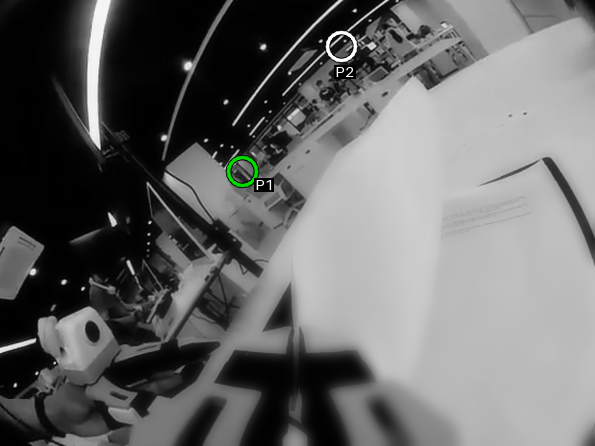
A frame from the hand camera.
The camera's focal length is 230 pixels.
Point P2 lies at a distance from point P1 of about 4.4 m.
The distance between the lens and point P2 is 4.8 m.
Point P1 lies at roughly 5.4 m from the camera.
